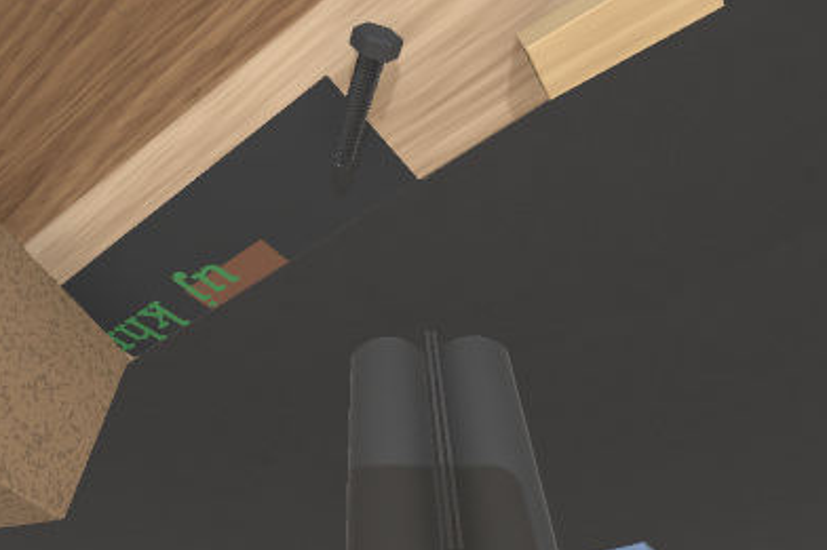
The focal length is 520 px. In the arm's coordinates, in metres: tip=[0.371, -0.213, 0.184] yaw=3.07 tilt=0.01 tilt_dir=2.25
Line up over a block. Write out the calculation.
Block: at (623, 13)
Spot straight below the gripper: (401, 144)
Gap right in the picture ≈ 0.055 m
Gap up in the picture ≈ 0.043 m
Picture right, in the arm's axes = (cos(yaw), sin(yaw)) = (cos(3.07), sin(3.07)) = (-0.997, 0.072)
Picture up, in the arm's axes = (-sin(yaw), cos(yaw)) = (-0.072, -0.997)
Move = gap right × picture right + gap up × picture up = 0.055 × (-0.997, 0.072) + 0.043 × (-0.072, -0.997) = (-0.058, -0.039) m
New position = tip + move = (0.371, -0.213) + (-0.058, -0.039) = (0.313, -0.252) m
Distance to move = √((-0.058)² + (-0.039)²) = 0.070 m
Lined up before the move (within 0.02 m)? 0.070 ≥ 0.02, so no
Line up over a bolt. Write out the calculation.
Bolt: at (366, 76)
Spot straight below the gripper: (401, 144)
Gap right in the picture ≈ -0.011 m
Gap up in the picture ≈ 0.027 m
Picture right, in the arm's axes = (cos(yaw), sin(yaw)) = (cos(3.07), sin(3.07)) = (-0.997, 0.072)
Picture up, in the arm's axes = (-sin(yaw), cos(yaw)) = (-0.072, -0.997)
Move = gap right × picture right + gap up × picture up = -0.011 × (-0.997, 0.072) + 0.027 × (-0.072, -0.997) = (0.009, -0.028) m
New position = tip + move = (0.371, -0.213) + (0.009, -0.028) = (0.380, -0.241) m
Distance to move = √(0.009² + (-0.028)²) = 0.029 m
Lined up before the move (within 0.02 m)? 0.029 ≥ 0.02, so no
